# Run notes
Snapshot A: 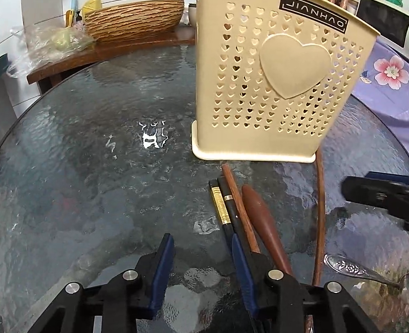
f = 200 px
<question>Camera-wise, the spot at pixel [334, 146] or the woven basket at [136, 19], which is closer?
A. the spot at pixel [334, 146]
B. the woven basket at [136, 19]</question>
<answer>A</answer>
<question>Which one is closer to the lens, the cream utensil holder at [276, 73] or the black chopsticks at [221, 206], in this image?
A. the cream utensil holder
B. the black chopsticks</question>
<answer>A</answer>
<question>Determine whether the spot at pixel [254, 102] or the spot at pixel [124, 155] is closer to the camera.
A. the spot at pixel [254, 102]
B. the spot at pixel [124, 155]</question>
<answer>A</answer>
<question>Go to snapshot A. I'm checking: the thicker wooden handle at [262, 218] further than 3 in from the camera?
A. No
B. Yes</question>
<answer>B</answer>
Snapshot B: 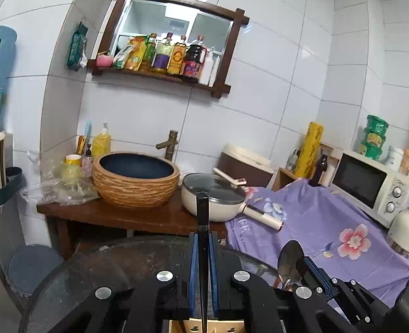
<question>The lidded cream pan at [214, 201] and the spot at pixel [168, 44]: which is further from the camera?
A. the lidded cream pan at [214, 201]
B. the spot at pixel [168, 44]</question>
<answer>B</answer>
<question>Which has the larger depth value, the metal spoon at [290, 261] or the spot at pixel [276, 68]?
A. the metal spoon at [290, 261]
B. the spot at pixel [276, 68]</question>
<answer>B</answer>
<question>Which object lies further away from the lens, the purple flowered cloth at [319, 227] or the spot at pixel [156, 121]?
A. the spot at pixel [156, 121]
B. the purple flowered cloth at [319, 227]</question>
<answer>A</answer>
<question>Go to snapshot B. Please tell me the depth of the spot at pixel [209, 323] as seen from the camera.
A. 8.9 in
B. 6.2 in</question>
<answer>A</answer>
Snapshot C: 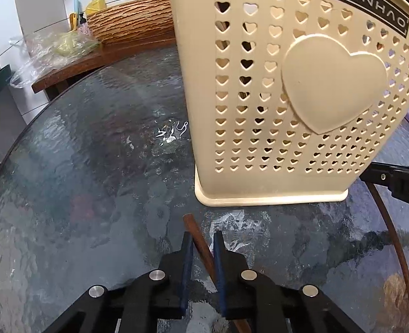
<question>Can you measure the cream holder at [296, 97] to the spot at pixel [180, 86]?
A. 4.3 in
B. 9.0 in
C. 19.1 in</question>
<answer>B</answer>
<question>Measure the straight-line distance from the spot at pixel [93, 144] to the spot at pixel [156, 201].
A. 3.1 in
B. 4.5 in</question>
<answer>B</answer>
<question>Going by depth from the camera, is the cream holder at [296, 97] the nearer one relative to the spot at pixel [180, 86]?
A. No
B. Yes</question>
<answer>B</answer>
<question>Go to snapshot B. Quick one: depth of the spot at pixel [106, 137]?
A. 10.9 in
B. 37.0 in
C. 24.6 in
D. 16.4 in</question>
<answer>B</answer>
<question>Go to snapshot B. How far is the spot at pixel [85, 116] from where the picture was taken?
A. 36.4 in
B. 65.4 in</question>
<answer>A</answer>
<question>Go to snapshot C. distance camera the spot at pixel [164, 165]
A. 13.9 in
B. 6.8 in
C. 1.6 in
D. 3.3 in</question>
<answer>B</answer>
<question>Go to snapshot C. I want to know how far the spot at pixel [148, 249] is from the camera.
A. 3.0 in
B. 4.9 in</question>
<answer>B</answer>
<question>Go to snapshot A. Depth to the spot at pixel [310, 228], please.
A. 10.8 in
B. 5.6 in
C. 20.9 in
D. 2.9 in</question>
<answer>B</answer>
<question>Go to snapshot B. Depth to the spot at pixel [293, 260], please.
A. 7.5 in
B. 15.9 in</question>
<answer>A</answer>
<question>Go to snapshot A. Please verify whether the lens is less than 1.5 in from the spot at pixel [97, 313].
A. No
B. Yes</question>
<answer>A</answer>
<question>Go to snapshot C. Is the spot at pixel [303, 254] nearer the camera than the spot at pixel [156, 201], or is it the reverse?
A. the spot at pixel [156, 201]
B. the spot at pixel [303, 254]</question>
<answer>B</answer>
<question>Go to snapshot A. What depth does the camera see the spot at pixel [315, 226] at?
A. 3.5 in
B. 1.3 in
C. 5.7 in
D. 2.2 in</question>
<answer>C</answer>
